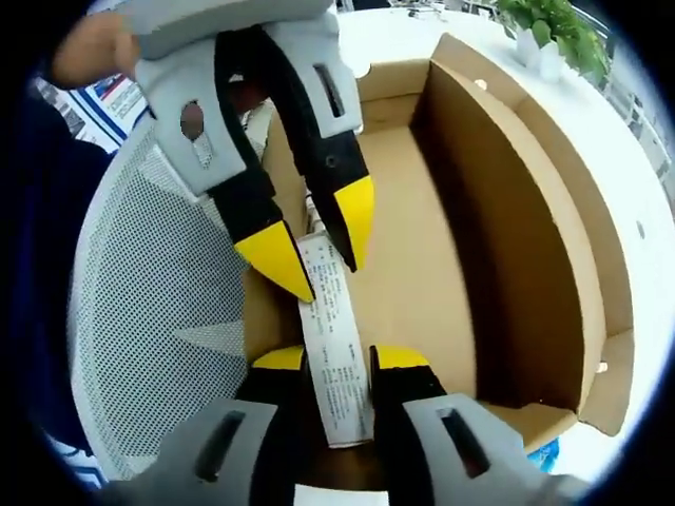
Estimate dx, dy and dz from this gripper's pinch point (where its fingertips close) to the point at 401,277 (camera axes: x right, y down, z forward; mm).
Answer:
(38, -33, 40)

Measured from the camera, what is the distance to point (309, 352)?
0.331ft

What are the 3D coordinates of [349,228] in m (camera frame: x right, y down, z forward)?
(0.005, -0.010, 0.102)

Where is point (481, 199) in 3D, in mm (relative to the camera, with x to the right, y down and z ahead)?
(107, -37, 138)

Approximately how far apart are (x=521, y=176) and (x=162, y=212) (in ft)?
0.949

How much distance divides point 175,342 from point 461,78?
0.355 metres

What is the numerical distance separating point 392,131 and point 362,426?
0.269 m

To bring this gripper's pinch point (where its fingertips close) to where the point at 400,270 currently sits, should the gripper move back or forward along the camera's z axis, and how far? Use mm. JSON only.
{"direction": "forward", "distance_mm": 42}

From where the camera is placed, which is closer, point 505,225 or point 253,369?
point 253,369

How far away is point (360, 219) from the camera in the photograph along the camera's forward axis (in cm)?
10.3

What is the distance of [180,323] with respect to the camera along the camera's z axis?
0.512 ft

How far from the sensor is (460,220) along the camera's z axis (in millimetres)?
166

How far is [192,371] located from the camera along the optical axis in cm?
14.7

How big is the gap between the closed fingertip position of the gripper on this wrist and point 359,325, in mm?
33

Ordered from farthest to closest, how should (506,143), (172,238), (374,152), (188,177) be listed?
(374,152) > (172,238) > (506,143) > (188,177)

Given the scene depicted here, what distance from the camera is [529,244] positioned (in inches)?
3.59

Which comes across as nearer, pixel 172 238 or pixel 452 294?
pixel 452 294

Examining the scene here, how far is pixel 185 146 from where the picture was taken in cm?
5.7

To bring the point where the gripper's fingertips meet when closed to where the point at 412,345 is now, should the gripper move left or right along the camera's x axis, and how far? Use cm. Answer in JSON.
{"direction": "right", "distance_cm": 4.4}

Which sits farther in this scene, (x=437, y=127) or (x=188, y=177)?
(x=437, y=127)

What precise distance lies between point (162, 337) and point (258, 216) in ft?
0.531

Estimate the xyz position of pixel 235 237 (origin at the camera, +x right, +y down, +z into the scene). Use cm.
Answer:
(-3.8, -0.4, 7.7)

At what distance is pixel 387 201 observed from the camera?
194 mm

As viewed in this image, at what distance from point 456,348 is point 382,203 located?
13.7 cm

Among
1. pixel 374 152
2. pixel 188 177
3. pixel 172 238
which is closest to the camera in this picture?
pixel 188 177

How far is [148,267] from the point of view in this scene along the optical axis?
0.145m
